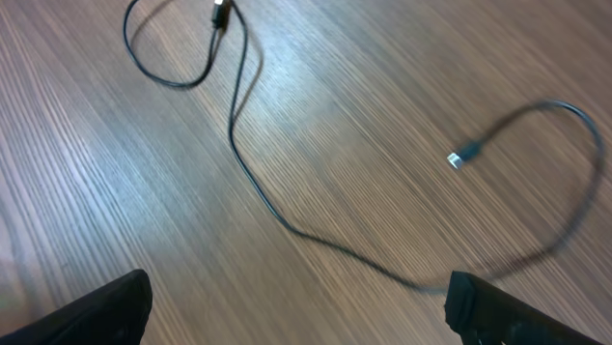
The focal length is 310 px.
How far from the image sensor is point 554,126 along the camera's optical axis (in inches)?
9.39

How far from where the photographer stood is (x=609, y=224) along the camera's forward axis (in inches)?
8.92

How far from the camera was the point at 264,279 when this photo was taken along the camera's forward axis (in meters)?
0.27

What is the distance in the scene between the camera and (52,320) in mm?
62

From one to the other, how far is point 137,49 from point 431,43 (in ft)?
0.92

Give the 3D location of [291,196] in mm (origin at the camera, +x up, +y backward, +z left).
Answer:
(-21, -271, 13)

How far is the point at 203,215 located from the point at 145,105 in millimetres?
125

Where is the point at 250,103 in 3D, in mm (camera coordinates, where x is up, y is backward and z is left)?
(62, -285, 50)

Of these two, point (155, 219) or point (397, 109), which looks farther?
point (155, 219)

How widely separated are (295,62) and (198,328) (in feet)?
0.83

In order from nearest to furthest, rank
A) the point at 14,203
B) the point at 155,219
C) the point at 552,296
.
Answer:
the point at 552,296 → the point at 155,219 → the point at 14,203

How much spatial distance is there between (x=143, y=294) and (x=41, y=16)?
0.40 metres

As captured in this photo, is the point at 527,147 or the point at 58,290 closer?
the point at 527,147

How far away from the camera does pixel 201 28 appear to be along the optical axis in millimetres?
301

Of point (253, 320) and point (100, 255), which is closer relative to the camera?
point (253, 320)

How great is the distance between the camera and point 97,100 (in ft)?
1.03

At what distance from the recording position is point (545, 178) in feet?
0.78

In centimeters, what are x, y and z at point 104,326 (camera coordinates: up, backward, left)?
(-3.6, -7.3, 4.8)

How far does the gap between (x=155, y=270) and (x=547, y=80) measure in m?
0.37

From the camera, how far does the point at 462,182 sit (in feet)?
0.81

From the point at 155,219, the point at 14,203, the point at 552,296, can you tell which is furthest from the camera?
the point at 14,203

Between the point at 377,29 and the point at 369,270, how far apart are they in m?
0.20

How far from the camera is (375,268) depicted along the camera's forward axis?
25.3 centimetres
